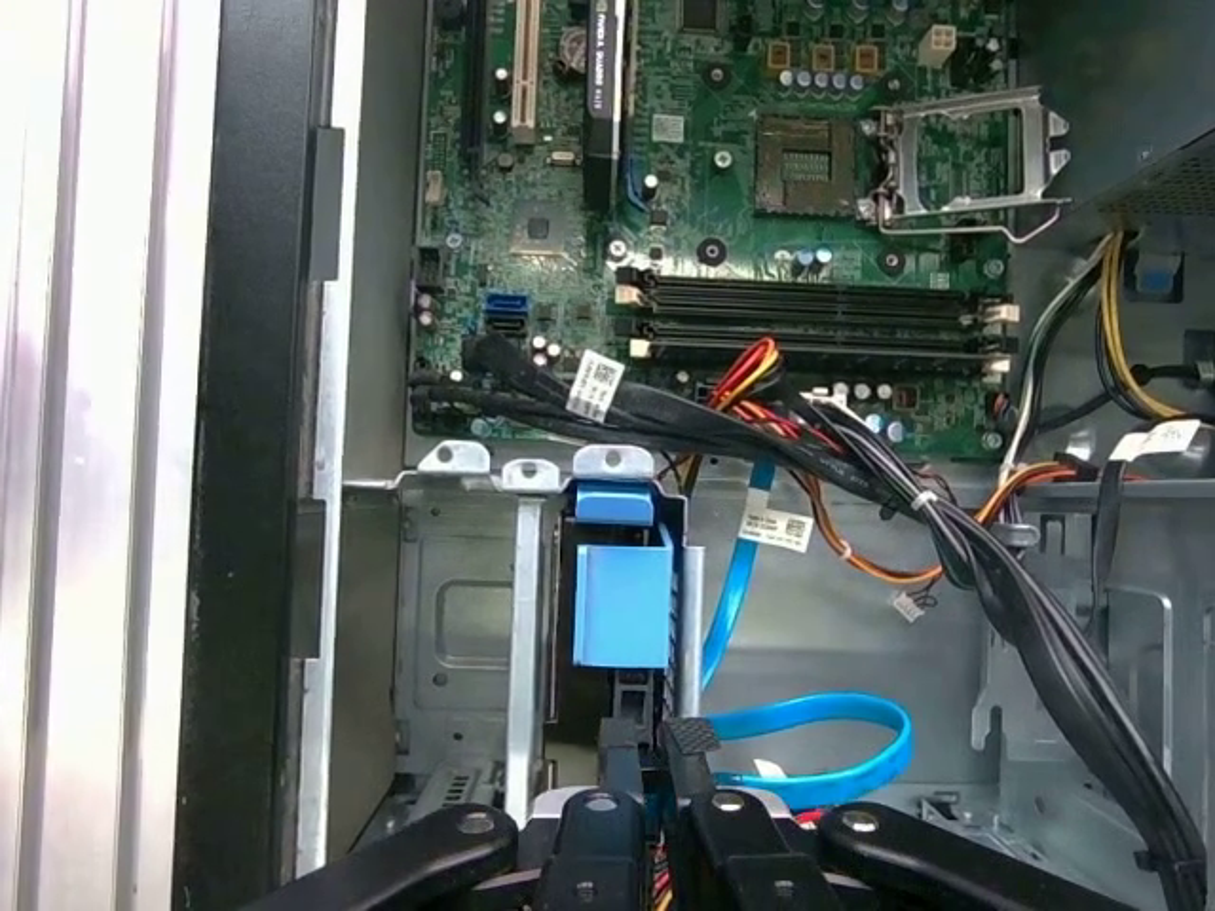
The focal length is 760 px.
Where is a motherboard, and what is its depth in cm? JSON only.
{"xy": [655, 171], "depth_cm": 31.3}
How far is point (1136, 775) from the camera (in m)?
0.195
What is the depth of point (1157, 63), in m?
0.247
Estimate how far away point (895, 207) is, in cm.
31.1
